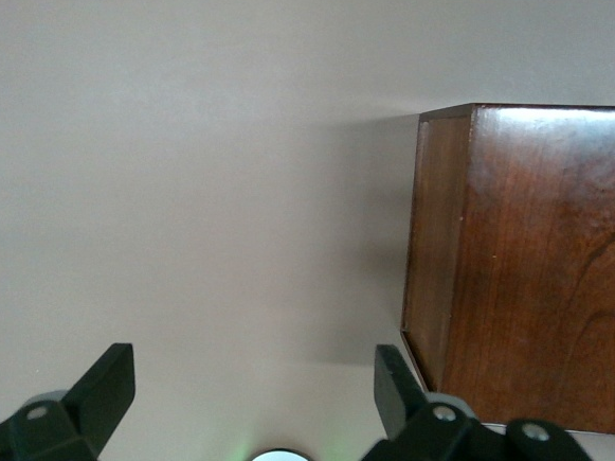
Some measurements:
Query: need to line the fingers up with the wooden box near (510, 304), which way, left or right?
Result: Right, as far as I can tell.
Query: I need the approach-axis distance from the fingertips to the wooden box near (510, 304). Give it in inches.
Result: It's 9.9 in.
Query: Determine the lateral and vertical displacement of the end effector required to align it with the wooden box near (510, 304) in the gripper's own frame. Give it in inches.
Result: Shift 9.8 in to the right and 2.2 in down.
